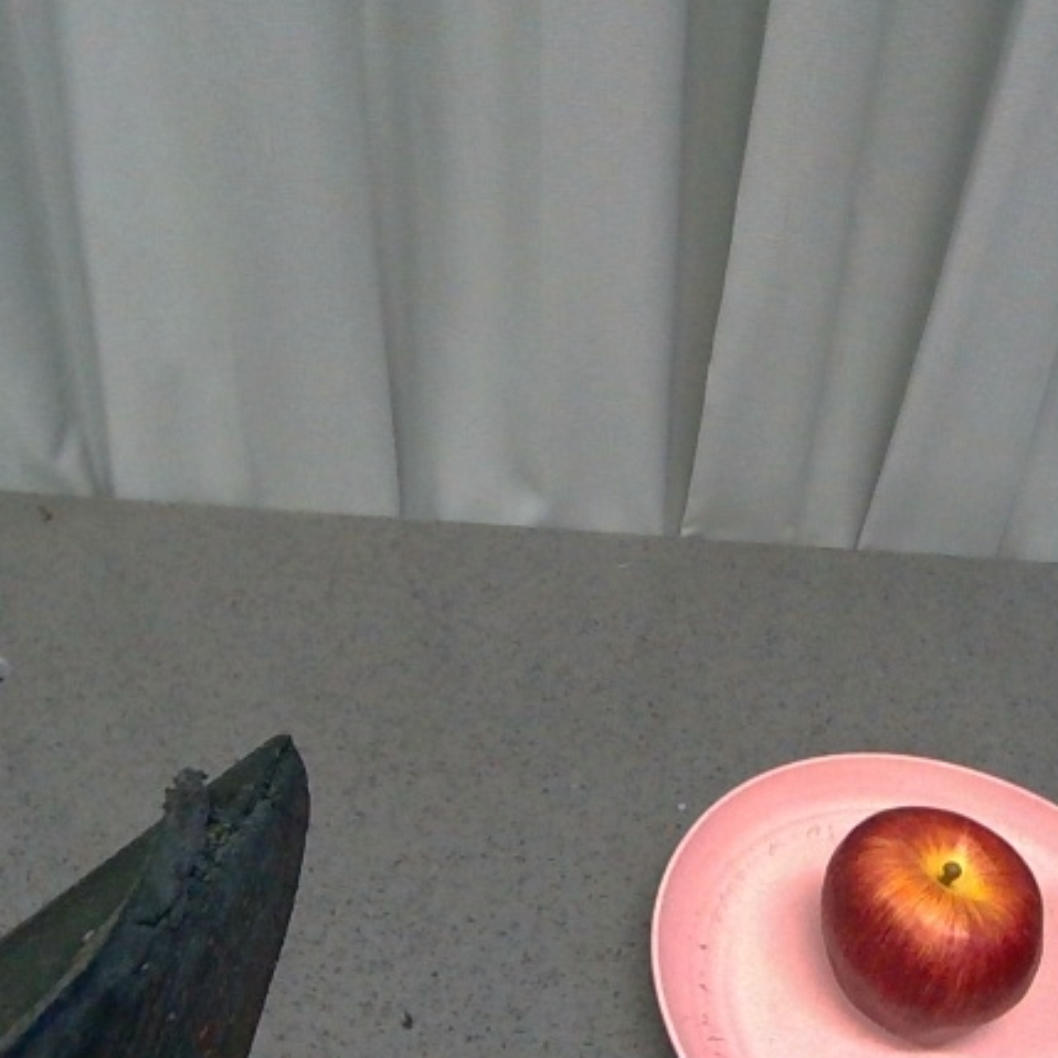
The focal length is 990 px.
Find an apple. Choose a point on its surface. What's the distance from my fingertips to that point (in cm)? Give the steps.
Where the fingertips would meet: at (716, 773), depth ≈ 10.2 cm
Apple: at (928, 893), depth ≈ 34.8 cm
Ahead = object depth - fingertip depth = 34.8 - 10.2 = 24.6 cm
Right of the fingertips ≈ 10.0 cm
Down from the fingertips ≈ 8.8 cm
Total distance = √(ahead² + right² + down²) = √(24.6² + 10.0² + 8.8²) = 28.0 cm
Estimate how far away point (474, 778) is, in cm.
48.8
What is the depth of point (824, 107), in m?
0.538
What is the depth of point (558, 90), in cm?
54.3
